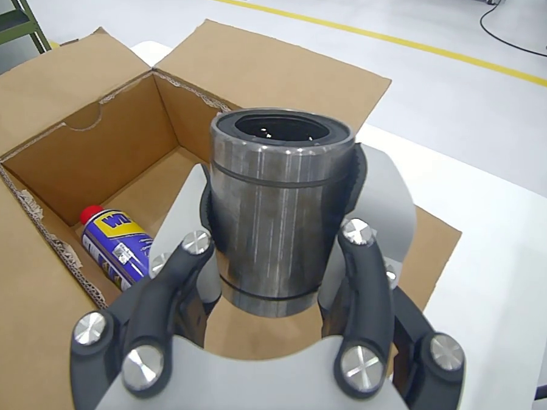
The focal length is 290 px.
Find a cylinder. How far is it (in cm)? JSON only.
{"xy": [276, 217], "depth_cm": 9.0}
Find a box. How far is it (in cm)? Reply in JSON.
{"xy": [39, 114], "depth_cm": 35.5}
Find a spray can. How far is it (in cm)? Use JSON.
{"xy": [115, 245], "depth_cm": 34.0}
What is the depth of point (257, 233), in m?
0.094
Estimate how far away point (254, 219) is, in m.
0.092
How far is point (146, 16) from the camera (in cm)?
263.4
